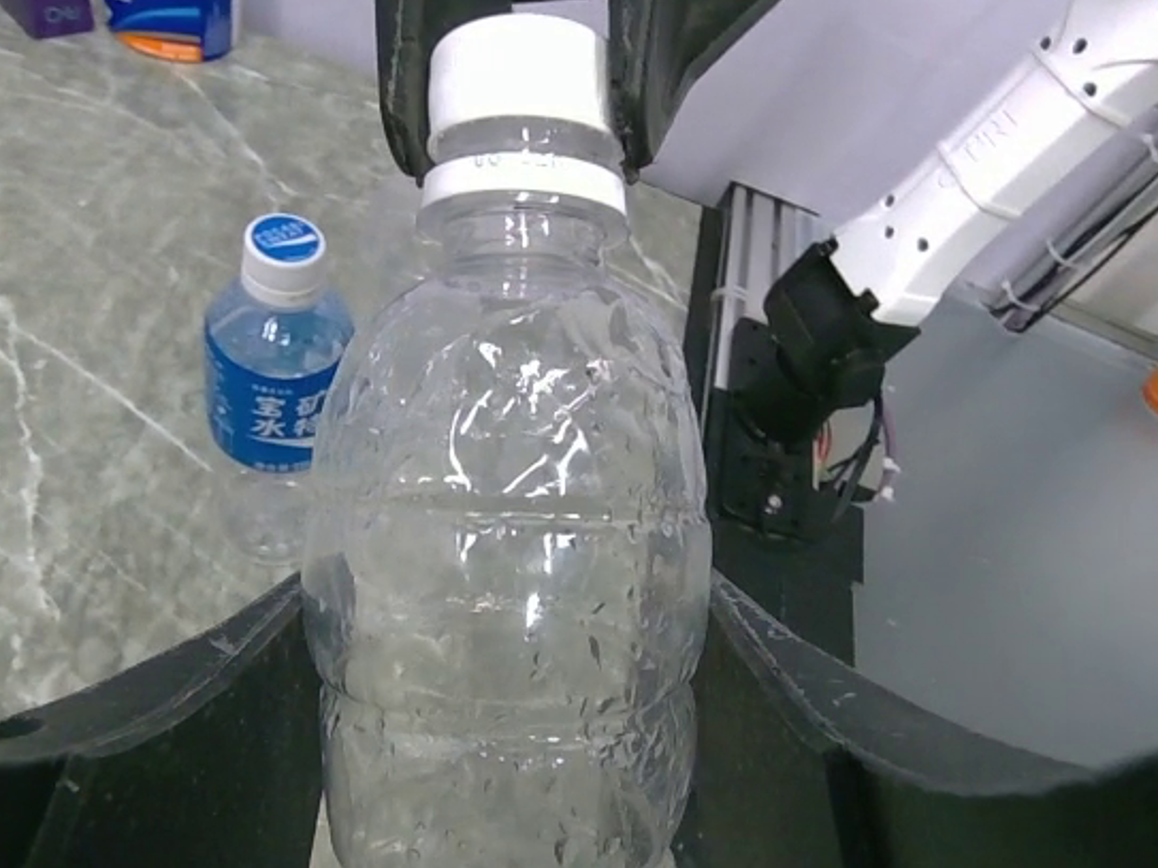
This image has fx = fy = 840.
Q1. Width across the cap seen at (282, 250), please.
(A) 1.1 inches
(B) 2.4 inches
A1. (A)

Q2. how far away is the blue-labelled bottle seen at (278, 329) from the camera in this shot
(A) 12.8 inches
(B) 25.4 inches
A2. (A)

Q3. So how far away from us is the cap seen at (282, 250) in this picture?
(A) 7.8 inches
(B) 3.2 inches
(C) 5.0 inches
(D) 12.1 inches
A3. (D)

